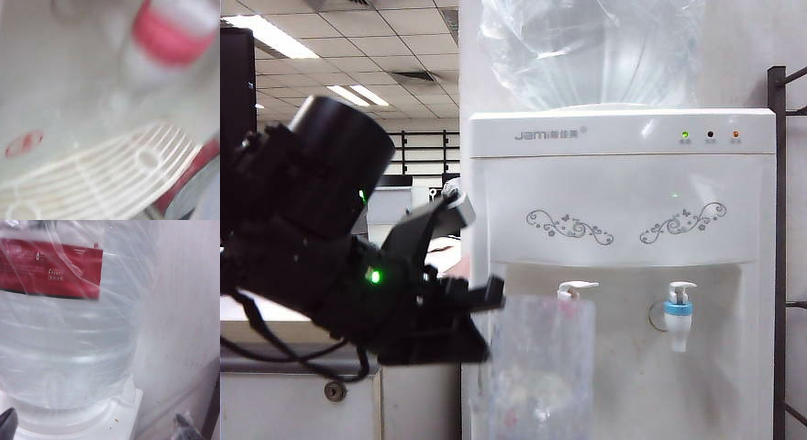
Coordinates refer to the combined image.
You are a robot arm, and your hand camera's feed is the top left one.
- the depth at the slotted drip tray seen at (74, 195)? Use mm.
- Approximately 309 mm
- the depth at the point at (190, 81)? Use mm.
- Approximately 333 mm
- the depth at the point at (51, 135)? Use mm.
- Approximately 271 mm
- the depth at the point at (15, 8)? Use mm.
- Approximately 153 mm
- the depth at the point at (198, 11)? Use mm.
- Approximately 126 mm
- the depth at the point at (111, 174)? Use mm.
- Approximately 330 mm
